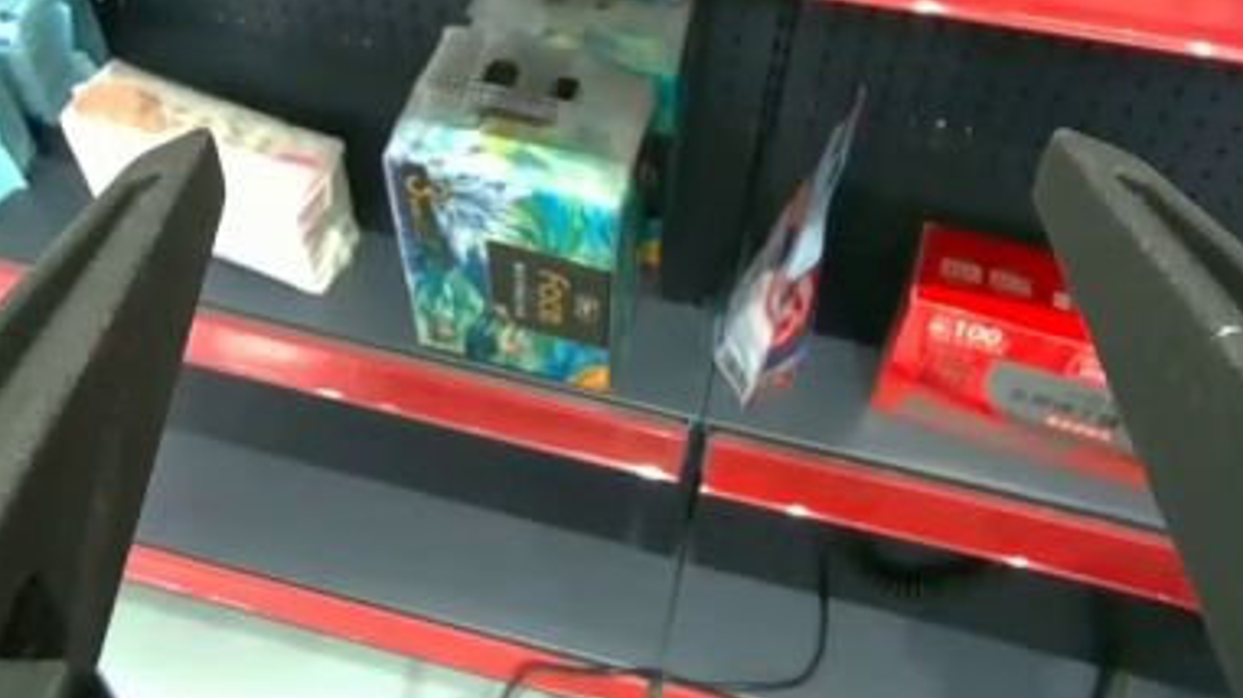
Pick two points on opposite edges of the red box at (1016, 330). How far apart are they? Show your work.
True size ≈ 10.4 cm
Edge pixels: (1001, 420), (1030, 250)
Size in pixels = √((1030 − 1001)² + (420 − 250)²) = 172 px
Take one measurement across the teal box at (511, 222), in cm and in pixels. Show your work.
True size ≈ 20.5 cm
Edge pixels: (477, 361), (555, 47)
Size in pixels = √((555 − 477)² + (361 − 47)²) = 324 px
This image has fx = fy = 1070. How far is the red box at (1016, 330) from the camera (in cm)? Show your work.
Depth = focal length × true size ÷ size in pixels = 1070 × 10.4 ÷ 172 = 64.7 cm
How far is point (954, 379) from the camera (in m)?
0.633
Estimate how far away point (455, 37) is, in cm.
62.2
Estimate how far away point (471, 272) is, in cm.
61.7
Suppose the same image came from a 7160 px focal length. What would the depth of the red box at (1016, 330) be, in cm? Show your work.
Depth = focal length × true size ÷ size in pixels = 7160 × 10.4 ÷ 172 = 432.9 cm
